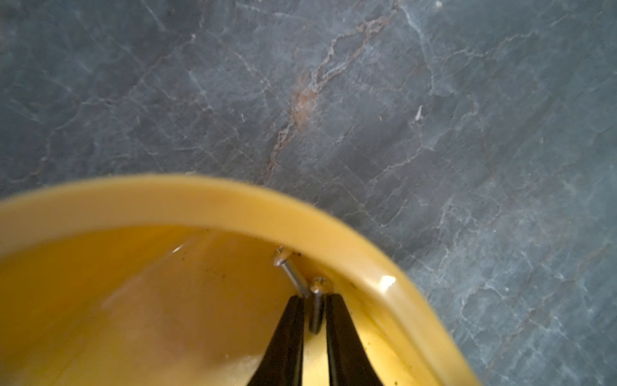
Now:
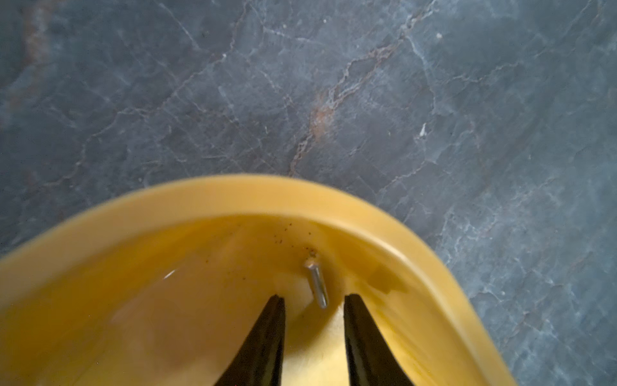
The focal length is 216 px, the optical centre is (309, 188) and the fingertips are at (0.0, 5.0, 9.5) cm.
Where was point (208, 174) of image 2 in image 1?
[181, 167]
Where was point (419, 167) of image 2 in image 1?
[414, 155]
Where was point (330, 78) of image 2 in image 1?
[313, 58]
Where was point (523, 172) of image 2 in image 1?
[534, 157]
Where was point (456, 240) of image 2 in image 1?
[455, 234]
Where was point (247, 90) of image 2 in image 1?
[220, 74]
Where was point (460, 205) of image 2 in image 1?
[460, 196]
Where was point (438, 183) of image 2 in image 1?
[435, 172]
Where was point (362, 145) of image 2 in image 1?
[350, 132]
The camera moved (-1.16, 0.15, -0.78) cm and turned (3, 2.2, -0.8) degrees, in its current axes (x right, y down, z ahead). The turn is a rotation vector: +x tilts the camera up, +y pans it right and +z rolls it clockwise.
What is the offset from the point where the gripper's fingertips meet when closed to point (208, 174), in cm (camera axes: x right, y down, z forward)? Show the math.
Same point in image 1: (181, 167)
Lens distortion: small
With the camera's turn undone = (181, 167) rotated by (-3, -2.2, 0.8) degrees = (170, 176)
Shift in x = 170 - 208 = -38 px
Pixels from centre = 170 - 309 = -139 px
Depth = (focal length * move right - pixels from centre * move ahead) / shift = (216 * (-1.16) - (-139) * (-0.78)) / (-38) = (-250.56 - 108.42) / (-38) = -358.98 / (-38) = 9.4 cm
Right of the camera = (x - centre x) * depth / focal length = (208 - 309) * 9.4 / 216 = -4.4 cm
Down from the camera = (y - centre y) * depth / focal length = (174 - 188) * 9.4 / 216 = -0.6 cm
From the fingertips = (right, down, depth) - fingertips = (-4.4, -0.6, 9.4) - (0.0, 5.0, 9.5) = (-4.4, -5.6, -0.1) cm
Is that point where the fingertips would close? no
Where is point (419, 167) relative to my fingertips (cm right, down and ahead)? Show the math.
Same point in image 1: (414, 155)
Lens distortion: small
With the camera's turn undone = (414, 155) rotated by (-3, -2.2, 0.8) degrees = (404, 168)
Shift in x = 404 - 419 = -15 px
Pixels from centre = 404 - 309 = 95 px
Depth = (focal length * move right - pixels from centre * move ahead) / shift = (216 * (-1.16) - 95 * (-0.78)) / (-15) = (-250.56 - (-74.1)) / (-15) = -176.46 / (-15) = 11.8 cm
Right of the camera = (x - centre x) * depth / focal length = (419 - 309) * 11.8 / 216 = 6.0 cm
Down from the camera = (y - centre y) * depth / focal length = (167 - 188) * 11.8 / 216 = -1.1 cm
From the fingertips = (right, down, depth) - fingertips = (6.0, -1.1, 11.8) - (0.0, 5.0, 9.5) = (6.0, -6.1, 2.3) cm
Is that point where the fingertips would close? no
